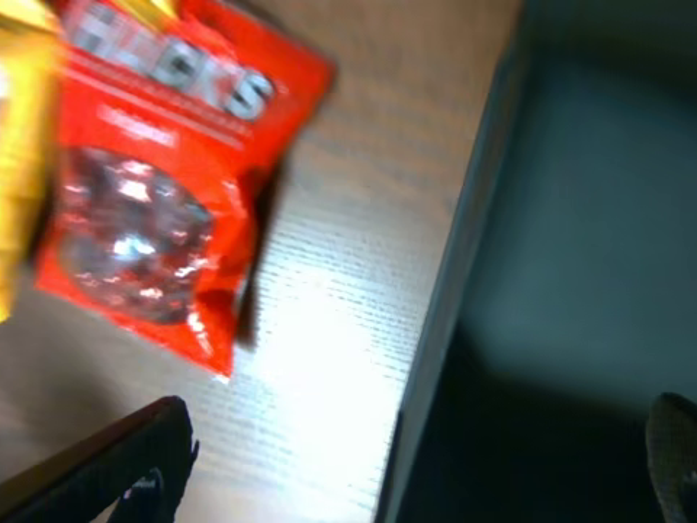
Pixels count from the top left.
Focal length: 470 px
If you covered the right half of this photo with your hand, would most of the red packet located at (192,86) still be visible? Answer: Yes
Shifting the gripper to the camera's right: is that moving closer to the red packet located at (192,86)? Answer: No
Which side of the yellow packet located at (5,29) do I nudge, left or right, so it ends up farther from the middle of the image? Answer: Right
